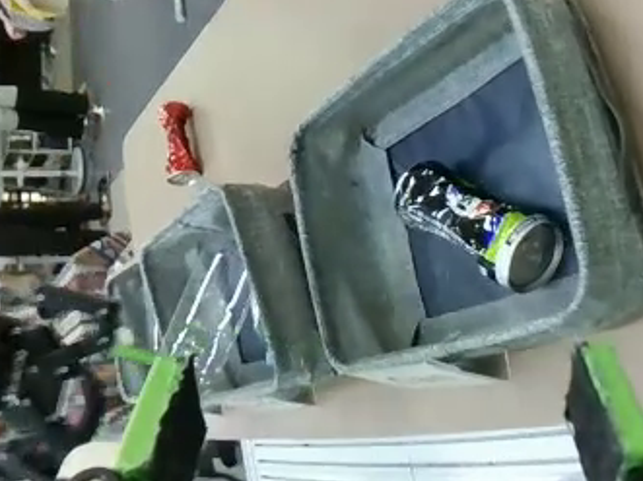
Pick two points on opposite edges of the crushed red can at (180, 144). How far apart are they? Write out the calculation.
Physical size ≈ 12.7 cm
Opposite edges: (175, 101), (185, 183)
Apparent size = √((185 − 175)² + (183 − 101)²) = 83 px
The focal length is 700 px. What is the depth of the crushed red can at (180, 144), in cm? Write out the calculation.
Distance from the camera = focal length × physical size / apparent size = 700 × 12.7 / 83 = 107.1 cm
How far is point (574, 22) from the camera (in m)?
0.435
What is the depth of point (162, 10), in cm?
347.1
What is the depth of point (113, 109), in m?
4.238
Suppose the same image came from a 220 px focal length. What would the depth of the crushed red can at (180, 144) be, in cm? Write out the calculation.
Distance from the camera = focal length × physical size / apparent size = 220 × 12.7 / 83 = 33.7 cm
